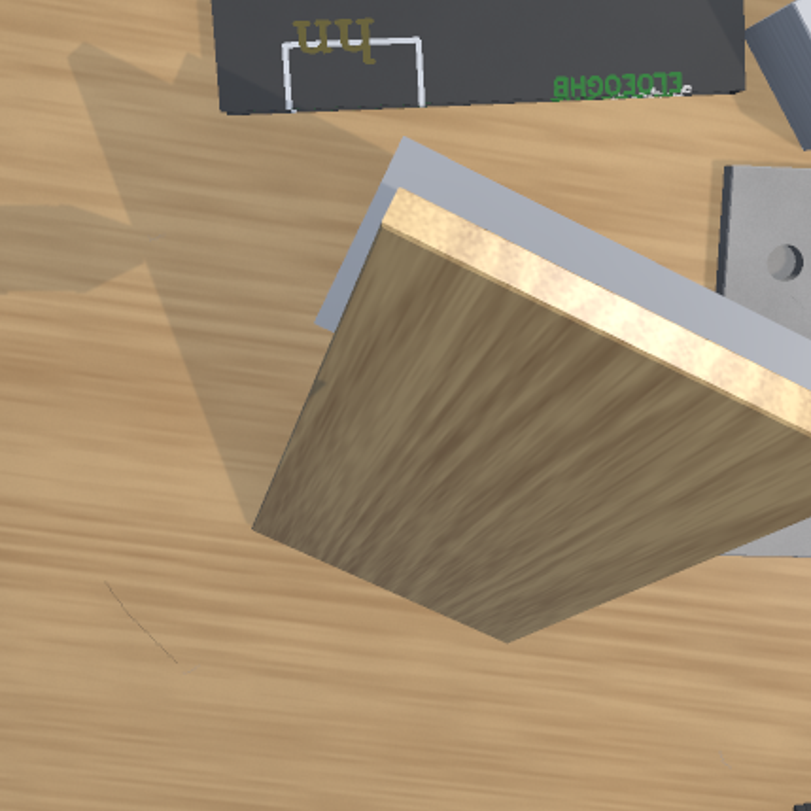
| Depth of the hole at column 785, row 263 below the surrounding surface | 7 millimeters |
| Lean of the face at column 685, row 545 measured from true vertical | 34 deg |
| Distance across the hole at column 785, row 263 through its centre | 11 millimeters |
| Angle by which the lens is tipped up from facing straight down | 11 deg |
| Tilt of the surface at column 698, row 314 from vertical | 90 deg |
